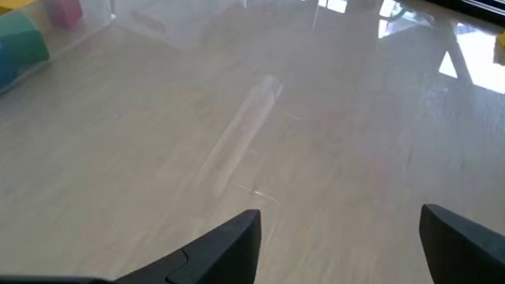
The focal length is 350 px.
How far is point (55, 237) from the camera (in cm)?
21.2
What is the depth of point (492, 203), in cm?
30.1
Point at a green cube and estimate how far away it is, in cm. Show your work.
Location: (13, 29)
Endpoints: (6, 49), (37, 27)
Span in the image = √((37 − 6)² + (49 − 27)²) = 38 px
Real span ≈ 3.1 cm
Distance from the camera = focal length × real span ÷ span in the image = 350 × 3.1 ÷ 38 = 28.6 cm
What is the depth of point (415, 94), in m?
0.385
